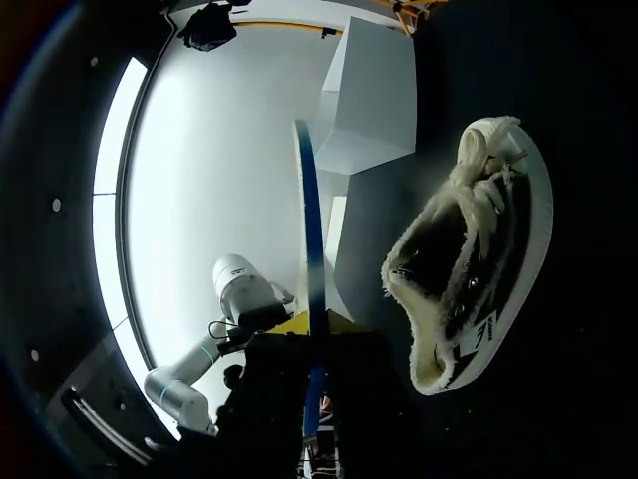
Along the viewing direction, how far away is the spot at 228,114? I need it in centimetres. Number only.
126.4
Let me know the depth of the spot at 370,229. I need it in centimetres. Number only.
47.2
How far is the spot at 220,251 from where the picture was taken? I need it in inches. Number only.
57.6
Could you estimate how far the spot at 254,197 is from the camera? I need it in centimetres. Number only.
143.5
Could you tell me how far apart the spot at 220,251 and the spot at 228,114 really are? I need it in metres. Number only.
1.051
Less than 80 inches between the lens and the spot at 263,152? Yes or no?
yes
